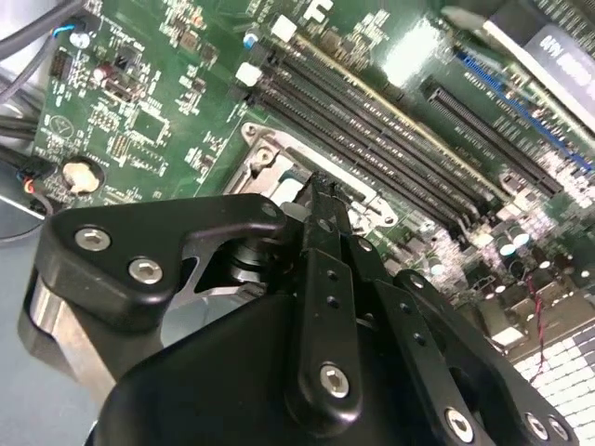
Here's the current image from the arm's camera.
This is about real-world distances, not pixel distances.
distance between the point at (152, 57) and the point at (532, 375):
272 millimeters
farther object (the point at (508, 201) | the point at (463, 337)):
The point at (508, 201)
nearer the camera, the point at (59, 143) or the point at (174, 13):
The point at (174, 13)
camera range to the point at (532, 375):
217 millimeters
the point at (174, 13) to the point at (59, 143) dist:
101 millimeters
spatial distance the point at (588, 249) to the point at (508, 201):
84 millimeters
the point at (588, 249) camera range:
212 millimeters
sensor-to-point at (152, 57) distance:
172 millimeters
